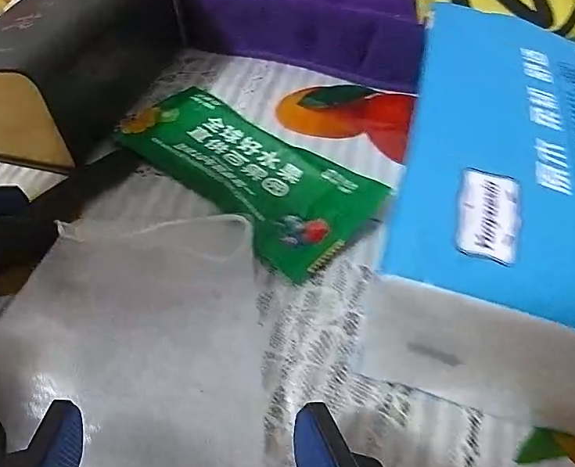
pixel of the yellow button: not in this picture
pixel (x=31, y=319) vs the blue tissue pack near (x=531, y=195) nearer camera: blue tissue pack near (x=531, y=195)
